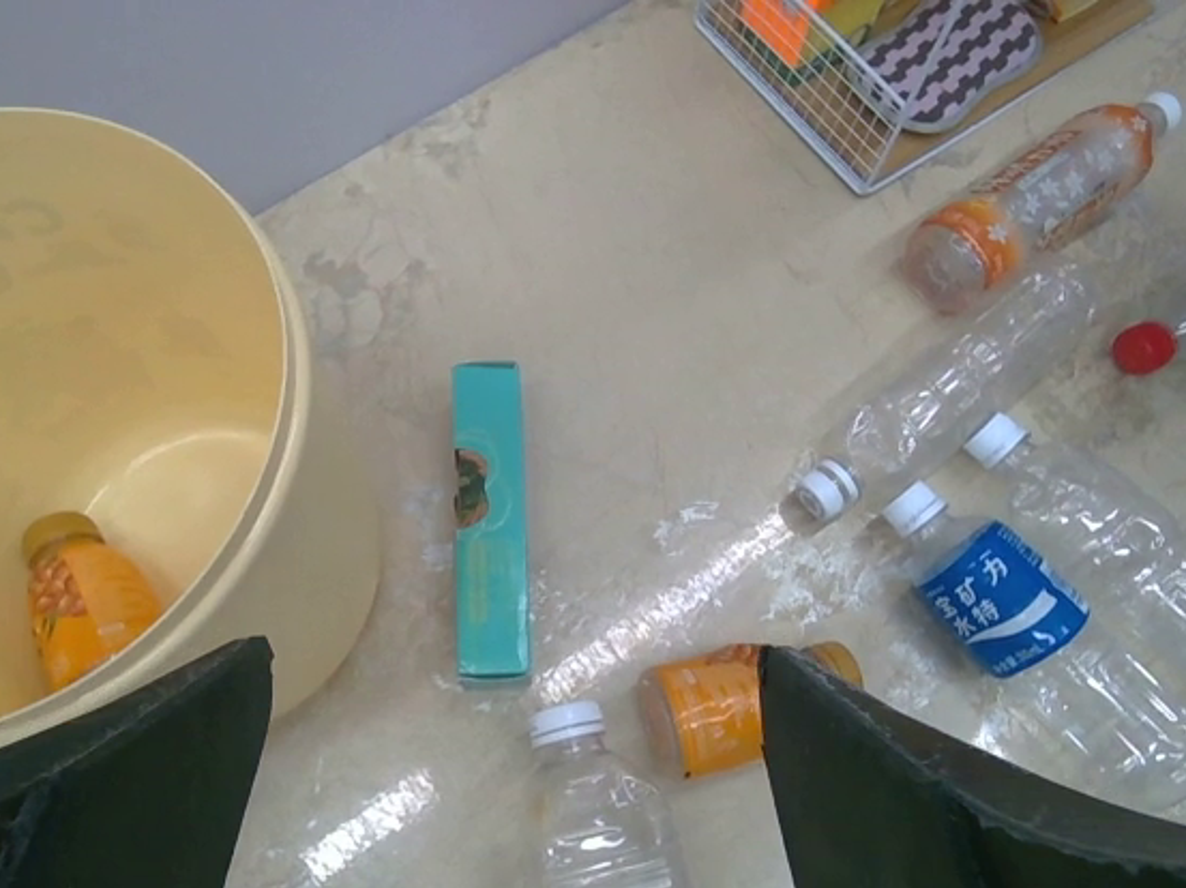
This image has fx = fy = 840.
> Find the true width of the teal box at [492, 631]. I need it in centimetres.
3.9
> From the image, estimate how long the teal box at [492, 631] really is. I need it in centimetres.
18.8
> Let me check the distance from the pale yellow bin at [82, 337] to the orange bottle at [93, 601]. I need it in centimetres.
13.8
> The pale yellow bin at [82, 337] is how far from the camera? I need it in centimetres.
43.6
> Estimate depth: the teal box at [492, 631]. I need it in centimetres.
45.2
